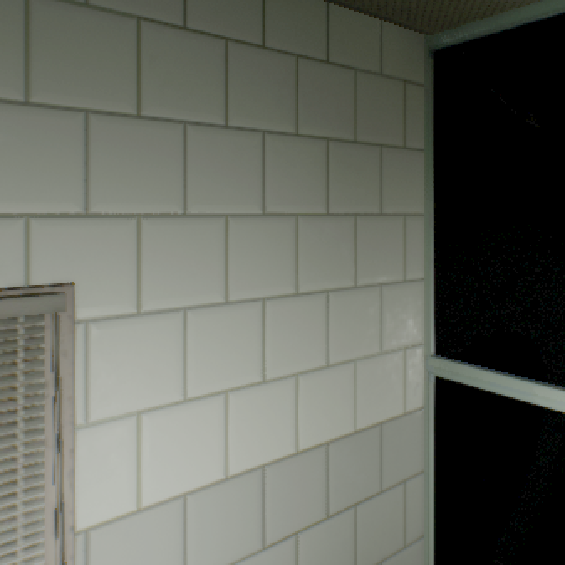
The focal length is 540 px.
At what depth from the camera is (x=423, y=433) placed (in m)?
2.13

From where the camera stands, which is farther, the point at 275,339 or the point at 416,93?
the point at 416,93

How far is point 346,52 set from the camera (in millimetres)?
1721

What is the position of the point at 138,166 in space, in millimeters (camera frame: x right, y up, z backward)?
(-360, 299, -1375)

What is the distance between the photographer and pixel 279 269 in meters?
1.66

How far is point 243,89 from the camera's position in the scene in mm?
1518

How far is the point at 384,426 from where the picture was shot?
200 centimetres

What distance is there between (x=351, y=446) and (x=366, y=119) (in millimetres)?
1130

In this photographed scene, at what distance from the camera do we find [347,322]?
1.85m

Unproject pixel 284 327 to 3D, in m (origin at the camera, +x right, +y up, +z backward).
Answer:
(0.01, -0.13, -1.69)

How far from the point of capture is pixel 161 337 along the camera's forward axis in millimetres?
1469

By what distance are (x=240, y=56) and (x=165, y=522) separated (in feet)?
4.22

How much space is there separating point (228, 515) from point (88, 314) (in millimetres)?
727

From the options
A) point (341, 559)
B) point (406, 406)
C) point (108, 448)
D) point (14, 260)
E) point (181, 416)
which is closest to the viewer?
point (14, 260)

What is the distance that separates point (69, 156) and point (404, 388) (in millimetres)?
1408

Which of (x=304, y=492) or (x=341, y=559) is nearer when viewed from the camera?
(x=304, y=492)

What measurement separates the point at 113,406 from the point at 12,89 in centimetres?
78

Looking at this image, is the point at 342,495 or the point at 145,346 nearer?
the point at 145,346

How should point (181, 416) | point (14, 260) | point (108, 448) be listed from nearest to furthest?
point (14, 260)
point (108, 448)
point (181, 416)

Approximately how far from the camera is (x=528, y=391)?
1.75 metres

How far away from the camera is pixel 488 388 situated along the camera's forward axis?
187cm

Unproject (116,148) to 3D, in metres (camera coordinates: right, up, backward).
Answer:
(-0.40, 0.34, -1.34)

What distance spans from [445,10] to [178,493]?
5.51 feet
